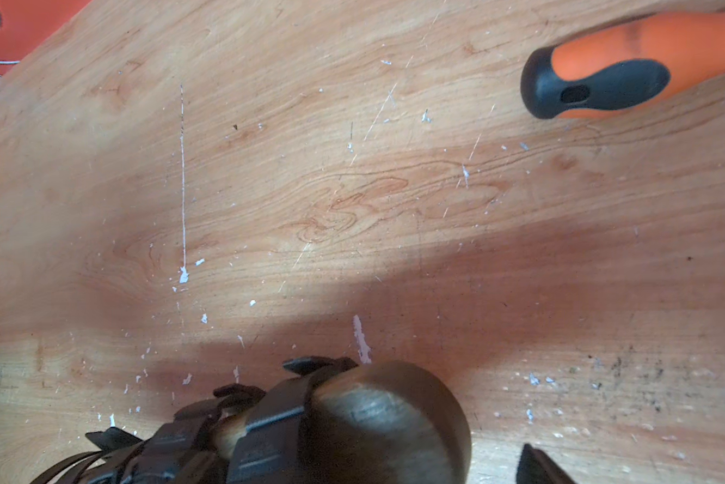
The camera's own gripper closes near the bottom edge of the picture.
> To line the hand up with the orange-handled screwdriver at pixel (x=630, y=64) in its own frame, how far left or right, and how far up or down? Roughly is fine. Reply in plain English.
To line the gripper up with the orange-handled screwdriver at pixel (x=630, y=64) in its own frame, it should move 0.10 m to the right and 0.09 m up.
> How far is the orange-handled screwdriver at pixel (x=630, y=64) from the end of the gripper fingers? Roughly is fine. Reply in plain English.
Straight-line range from the fingertips to the orange-handled screwdriver at pixel (x=630, y=64): 0.16 m.
